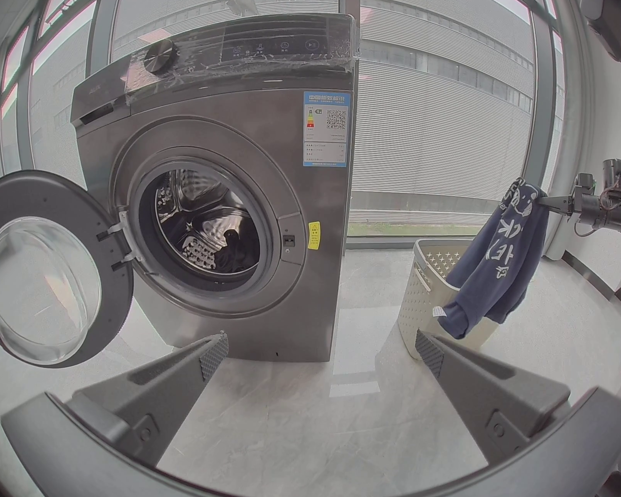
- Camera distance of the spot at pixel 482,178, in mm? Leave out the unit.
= 1048
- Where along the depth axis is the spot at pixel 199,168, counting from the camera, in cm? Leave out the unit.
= 29.5
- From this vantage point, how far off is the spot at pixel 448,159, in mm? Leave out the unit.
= 991
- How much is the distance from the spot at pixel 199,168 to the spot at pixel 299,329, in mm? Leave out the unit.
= 431
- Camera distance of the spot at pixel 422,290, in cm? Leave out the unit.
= 52.8
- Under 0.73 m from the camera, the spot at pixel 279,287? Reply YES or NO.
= YES
